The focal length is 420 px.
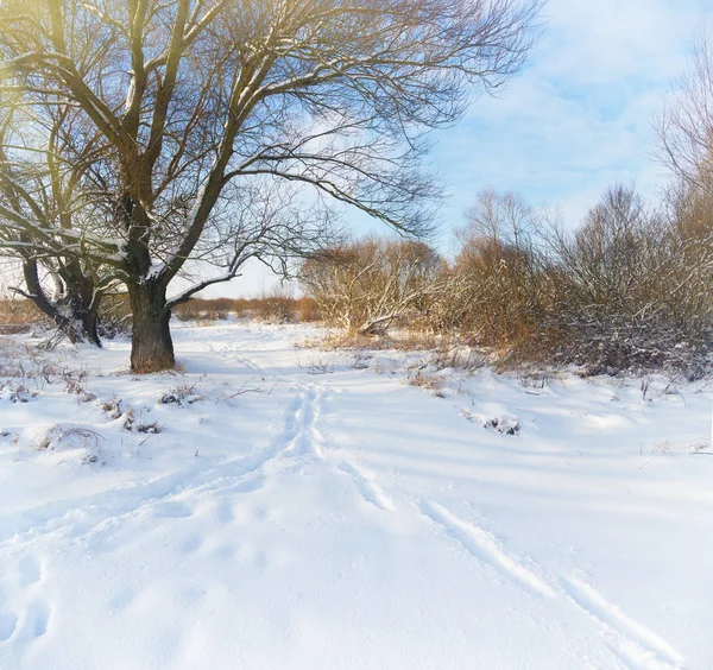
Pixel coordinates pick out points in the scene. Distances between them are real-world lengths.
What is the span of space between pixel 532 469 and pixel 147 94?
8.37 m

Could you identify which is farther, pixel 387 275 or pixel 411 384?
pixel 387 275

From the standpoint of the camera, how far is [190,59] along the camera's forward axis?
6492 mm

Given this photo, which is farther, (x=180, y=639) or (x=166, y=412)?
(x=166, y=412)

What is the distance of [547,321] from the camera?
805cm

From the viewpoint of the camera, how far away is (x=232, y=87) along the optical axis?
649 centimetres

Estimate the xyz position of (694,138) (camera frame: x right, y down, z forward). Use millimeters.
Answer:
(6036, -3511, 7438)

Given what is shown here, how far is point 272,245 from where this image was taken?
708 cm

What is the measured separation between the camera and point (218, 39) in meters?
5.66

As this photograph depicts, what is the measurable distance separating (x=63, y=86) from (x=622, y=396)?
9886 millimetres

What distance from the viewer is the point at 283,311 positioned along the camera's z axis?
25219 mm

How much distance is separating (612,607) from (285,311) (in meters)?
24.0

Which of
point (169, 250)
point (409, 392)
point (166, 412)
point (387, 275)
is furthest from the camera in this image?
point (387, 275)

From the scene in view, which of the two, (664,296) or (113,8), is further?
(664,296)

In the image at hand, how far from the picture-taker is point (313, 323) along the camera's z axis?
20.8m

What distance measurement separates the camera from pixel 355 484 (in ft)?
11.3

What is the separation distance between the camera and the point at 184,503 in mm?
2967

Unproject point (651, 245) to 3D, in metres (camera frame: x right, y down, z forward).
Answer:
(5.47, -1.66, 7.71)

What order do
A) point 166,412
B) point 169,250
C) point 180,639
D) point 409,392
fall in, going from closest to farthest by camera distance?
point 180,639 < point 166,412 < point 409,392 < point 169,250

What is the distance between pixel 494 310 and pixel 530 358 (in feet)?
5.16

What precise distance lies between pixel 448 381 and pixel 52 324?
17.2 m

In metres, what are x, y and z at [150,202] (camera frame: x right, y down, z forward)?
(-3.31, -2.12, 6.68)

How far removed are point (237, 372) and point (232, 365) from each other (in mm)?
1024
